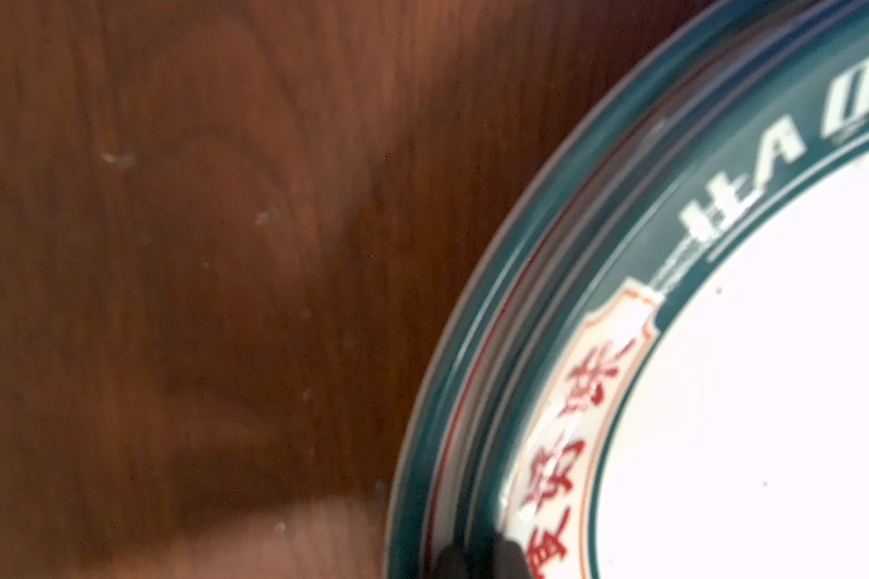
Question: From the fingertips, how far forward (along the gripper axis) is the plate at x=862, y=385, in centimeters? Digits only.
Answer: 2.6

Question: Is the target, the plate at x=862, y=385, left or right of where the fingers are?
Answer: right

